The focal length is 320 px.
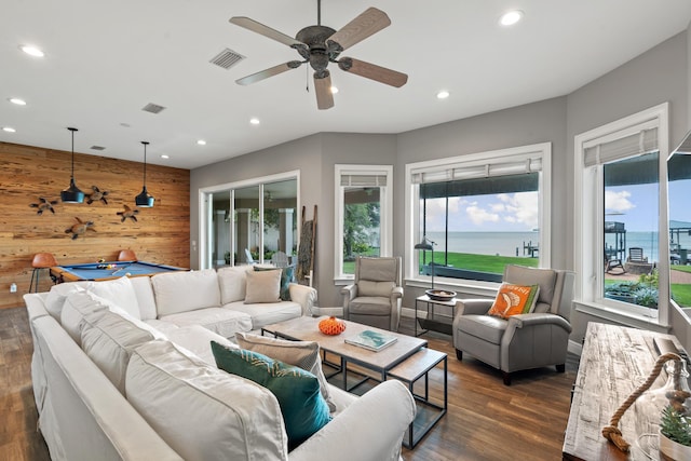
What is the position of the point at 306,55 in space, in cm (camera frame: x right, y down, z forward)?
(-25, -112, 207)

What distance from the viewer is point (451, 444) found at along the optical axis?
2.04m

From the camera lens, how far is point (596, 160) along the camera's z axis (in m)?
3.26

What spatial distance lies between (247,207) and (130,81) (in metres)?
3.55

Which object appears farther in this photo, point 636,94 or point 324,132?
point 324,132

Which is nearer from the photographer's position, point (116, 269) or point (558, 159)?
point (558, 159)

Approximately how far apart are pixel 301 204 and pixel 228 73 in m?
2.43

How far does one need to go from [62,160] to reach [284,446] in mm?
7415

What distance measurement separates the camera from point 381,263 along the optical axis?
4430 millimetres

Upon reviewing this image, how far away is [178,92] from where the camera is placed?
352cm

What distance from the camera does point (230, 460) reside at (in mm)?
787

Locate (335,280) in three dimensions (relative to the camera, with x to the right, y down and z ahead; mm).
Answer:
(-157, 758, 4957)

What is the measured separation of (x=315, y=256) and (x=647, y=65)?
13.8ft

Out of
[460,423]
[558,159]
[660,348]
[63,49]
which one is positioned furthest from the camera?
[558,159]

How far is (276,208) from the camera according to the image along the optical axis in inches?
237

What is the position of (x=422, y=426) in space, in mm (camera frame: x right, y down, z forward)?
(524, 1335, 2205)

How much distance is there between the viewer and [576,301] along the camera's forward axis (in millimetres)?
3426

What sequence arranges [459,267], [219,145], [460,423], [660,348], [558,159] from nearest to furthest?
[660,348] < [460,423] < [558,159] < [459,267] < [219,145]

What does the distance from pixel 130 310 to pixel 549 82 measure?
4653 millimetres

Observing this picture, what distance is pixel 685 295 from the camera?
1779 millimetres

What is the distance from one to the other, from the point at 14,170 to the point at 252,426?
7359mm

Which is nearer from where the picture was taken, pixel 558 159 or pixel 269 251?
pixel 558 159

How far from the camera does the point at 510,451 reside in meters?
1.96
